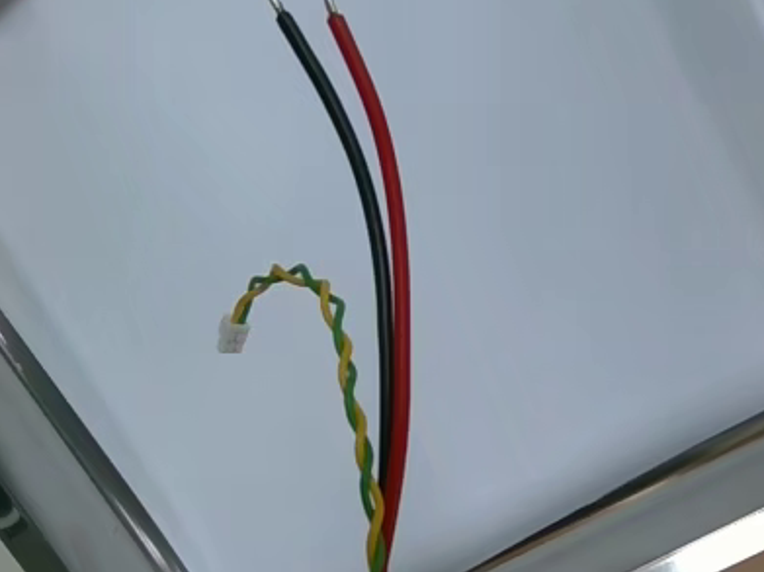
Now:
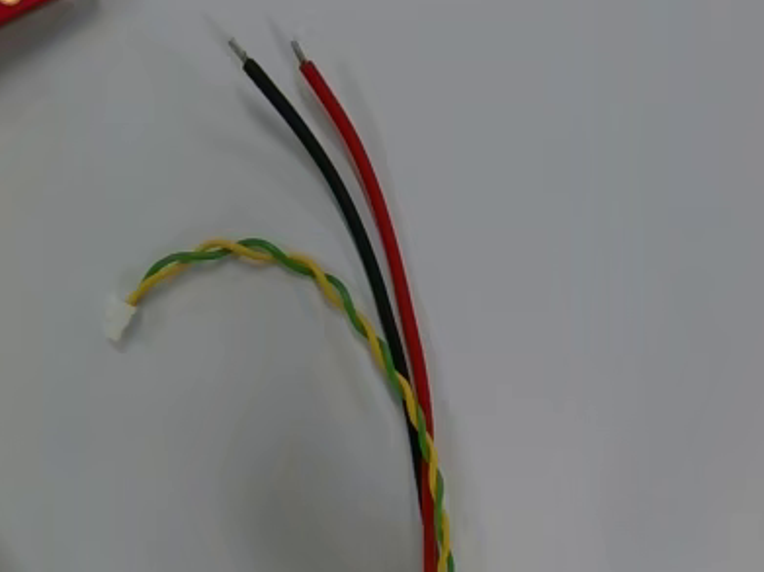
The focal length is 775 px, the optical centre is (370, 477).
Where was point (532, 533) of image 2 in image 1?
[347, 252]
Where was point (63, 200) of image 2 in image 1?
[48, 76]
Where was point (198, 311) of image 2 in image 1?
[129, 132]
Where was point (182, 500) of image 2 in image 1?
[136, 252]
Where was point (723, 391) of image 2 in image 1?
[448, 144]
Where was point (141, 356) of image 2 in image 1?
[101, 164]
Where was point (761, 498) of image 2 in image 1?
[488, 213]
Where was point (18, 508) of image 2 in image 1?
[44, 267]
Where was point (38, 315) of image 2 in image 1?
[42, 146]
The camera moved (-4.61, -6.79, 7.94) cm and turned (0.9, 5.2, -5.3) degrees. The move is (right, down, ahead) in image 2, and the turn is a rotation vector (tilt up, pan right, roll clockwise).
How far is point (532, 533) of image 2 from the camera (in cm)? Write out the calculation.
Same point in image 1: (347, 252)
Lens distortion: small
Without the rotation = (347, 252) rotated by (-0.9, -5.2, 5.3) degrees = (297, 259)
Disparity in y = 259 - 533 = -274 px
Pixels from centre = 259 - 477 = -218 px
Depth = (focal length * move down - pixels from centre * move ahead) / disparity = (775 * (-6.79) - (-218) * 7.94) / (-274) = (-5262.25 - (-1730.92)) / (-274) = -3531.33 / (-274) = 12.9 cm
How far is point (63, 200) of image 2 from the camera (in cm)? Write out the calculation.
Same point in image 1: (48, 76)
Lens distortion: small
Without the rotation = (48, 76) rotated by (-0.9, -5.2, 5.3) degrees = (5, 43)
Disparity in y = 43 - 200 = -157 px
Pixels from centre = 43 - 477 = -434 px
Depth = (focal length * move down - pixels from centre * move ahead) / disparity = (775 * (-6.79) - (-434) * 7.94) / (-157) = (-5262.25 - (-3445.96)) / (-157) = -1816.29 / (-157) = 11.6 cm
